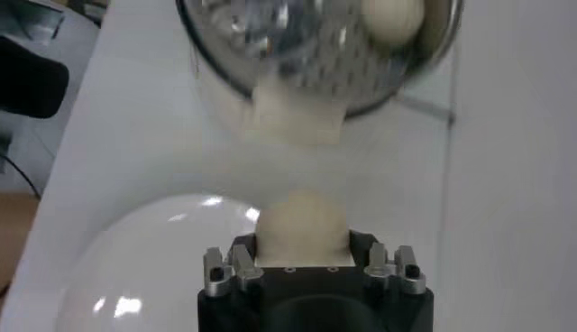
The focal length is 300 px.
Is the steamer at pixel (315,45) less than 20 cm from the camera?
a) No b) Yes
a)
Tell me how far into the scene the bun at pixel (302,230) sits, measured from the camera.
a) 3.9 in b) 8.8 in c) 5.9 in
b)
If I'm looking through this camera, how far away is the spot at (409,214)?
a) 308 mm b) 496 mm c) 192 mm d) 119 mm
b)
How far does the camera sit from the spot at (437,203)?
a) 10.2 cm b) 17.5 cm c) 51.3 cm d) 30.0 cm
c)
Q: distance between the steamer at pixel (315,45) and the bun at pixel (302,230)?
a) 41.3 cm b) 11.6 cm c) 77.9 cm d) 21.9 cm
d)
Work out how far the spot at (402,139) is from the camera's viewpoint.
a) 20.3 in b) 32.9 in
a)
